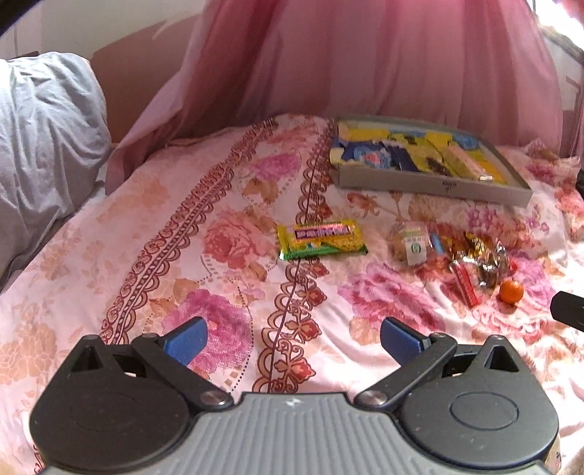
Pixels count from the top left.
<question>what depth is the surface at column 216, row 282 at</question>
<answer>~11 in.</answer>
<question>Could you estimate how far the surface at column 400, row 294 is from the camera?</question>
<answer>~11 in.</answer>
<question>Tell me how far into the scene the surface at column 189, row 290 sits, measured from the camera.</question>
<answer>~10 in.</answer>
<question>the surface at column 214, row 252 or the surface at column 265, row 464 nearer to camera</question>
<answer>The surface at column 265, row 464.</answer>
